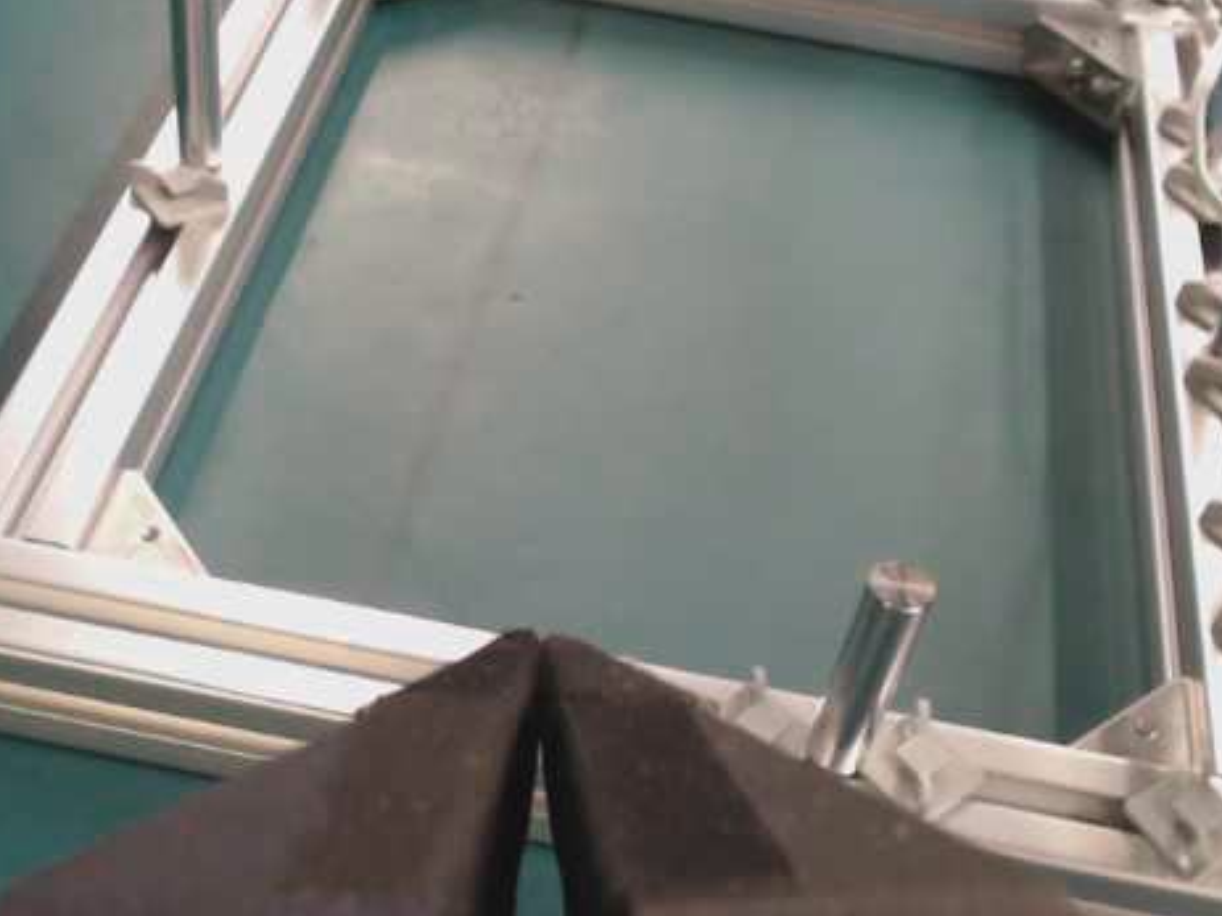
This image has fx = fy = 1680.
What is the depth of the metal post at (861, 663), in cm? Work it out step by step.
True size: about 1.2 cm
Edges: (839, 654), (900, 679)
Size in pixels = sqrt((900 - 839)^2 + (679 - 654)^2) = 66 px
Distance from the camera = focal length * true size / size in pixels = 1680 * 1.2 / 66 = 30.5 cm
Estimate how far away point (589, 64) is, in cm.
54.4
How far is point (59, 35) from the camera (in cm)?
53.1
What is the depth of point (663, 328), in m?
0.460
